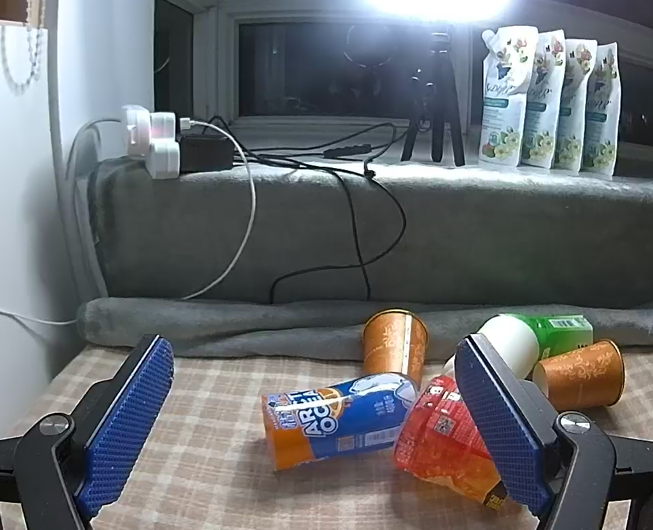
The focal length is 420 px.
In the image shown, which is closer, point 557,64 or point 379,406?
point 379,406

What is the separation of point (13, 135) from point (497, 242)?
1.846 ft

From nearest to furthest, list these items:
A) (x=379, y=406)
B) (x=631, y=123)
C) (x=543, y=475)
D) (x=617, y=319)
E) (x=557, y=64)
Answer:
1. (x=543, y=475)
2. (x=379, y=406)
3. (x=617, y=319)
4. (x=557, y=64)
5. (x=631, y=123)

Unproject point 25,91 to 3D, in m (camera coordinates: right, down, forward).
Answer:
(-0.345, -0.190, 0.354)

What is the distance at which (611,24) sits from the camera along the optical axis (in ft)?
3.123

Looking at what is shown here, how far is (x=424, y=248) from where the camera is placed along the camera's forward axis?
1.496 ft

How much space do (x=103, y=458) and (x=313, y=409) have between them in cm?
24.7

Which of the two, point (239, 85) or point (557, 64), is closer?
point (557, 64)

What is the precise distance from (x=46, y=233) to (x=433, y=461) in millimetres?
488

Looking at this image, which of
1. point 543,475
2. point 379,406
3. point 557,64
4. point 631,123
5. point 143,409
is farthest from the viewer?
point 631,123

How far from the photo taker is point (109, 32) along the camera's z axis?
49.9 centimetres

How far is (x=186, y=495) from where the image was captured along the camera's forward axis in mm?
278

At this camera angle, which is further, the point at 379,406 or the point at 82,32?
the point at 82,32

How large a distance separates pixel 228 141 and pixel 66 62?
25.4 centimetres

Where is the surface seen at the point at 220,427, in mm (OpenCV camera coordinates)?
(-96, 150, 354)

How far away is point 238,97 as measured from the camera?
1.148 m

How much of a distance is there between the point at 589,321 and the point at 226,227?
448 millimetres

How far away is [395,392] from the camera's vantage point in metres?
0.319

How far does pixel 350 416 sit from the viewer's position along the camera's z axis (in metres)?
0.306

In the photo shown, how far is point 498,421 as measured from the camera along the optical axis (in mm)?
88

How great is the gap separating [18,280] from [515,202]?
1.888 feet

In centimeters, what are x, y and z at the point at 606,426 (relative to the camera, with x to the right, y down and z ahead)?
(28.1, 17.0, 32.9)

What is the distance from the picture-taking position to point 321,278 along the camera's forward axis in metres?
0.474
